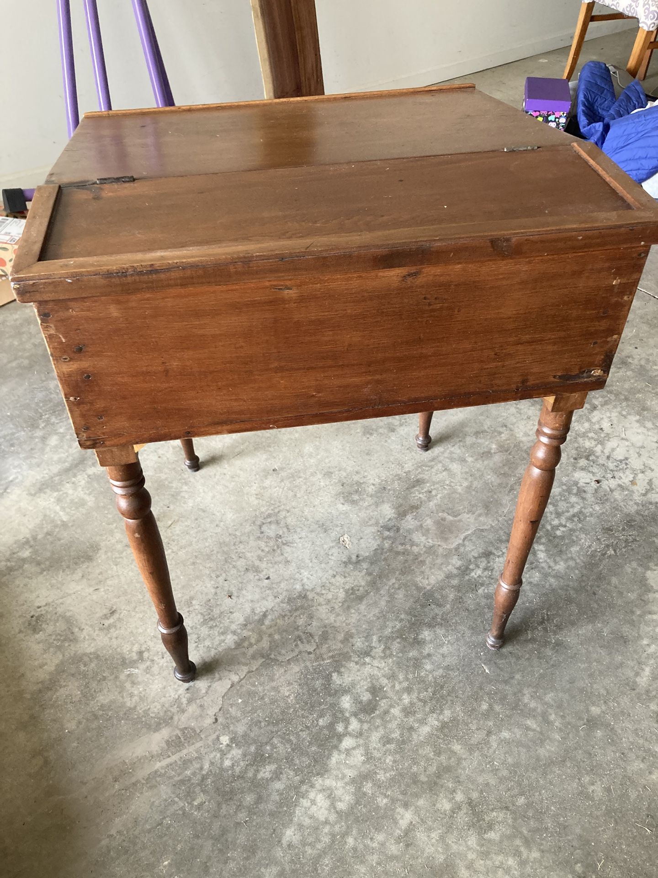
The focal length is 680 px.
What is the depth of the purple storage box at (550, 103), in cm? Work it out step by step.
Endpoints: (561, 78), (561, 130)
True size ≈ 24.7 cm
Size in the image = 130 - 78 = 52 px
Depth = focal length * true size / size in the image = 680 * 24.7 / 52 = 323.0 cm
